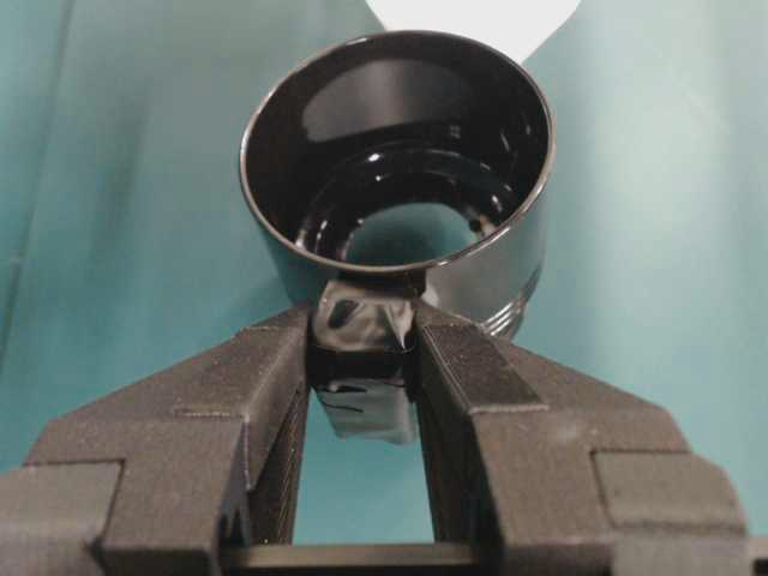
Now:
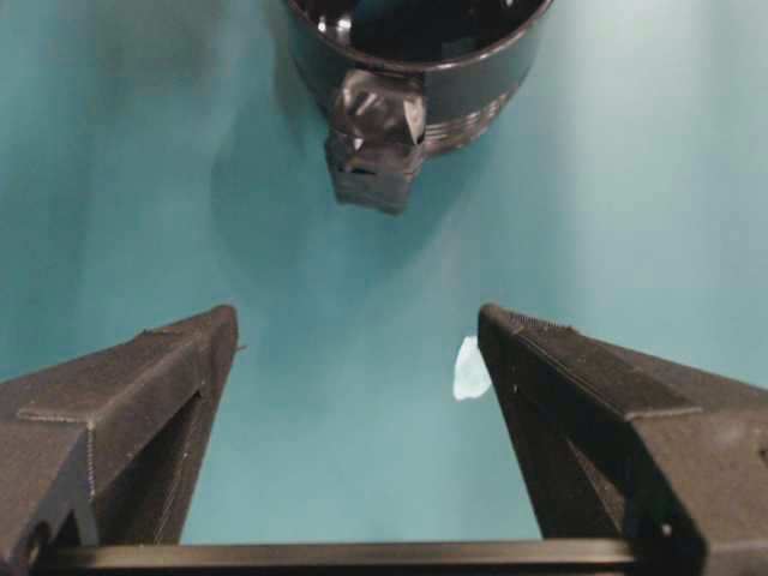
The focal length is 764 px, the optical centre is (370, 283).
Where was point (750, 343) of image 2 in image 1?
out of view
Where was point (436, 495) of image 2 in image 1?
out of view
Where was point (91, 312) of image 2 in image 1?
hidden
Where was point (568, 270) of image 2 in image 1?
hidden
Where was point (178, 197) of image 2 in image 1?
hidden
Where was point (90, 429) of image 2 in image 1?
on the gripper
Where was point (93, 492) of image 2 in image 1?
on the gripper
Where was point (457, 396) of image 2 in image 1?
out of view
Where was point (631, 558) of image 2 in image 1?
on the gripper
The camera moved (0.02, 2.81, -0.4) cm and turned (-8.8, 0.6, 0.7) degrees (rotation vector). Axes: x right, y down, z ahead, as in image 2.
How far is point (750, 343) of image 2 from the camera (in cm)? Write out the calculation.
Same point in image 1: out of view, so can't triangulate
Estimated depth ~ 22.3 cm
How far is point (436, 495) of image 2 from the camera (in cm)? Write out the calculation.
Same point in image 1: out of view, so can't triangulate
Estimated depth ~ 21.6 cm
